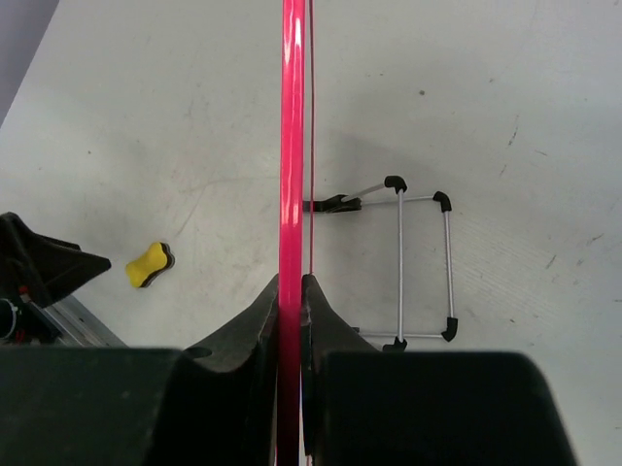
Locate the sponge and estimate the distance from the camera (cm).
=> (149, 265), 52.7 cm
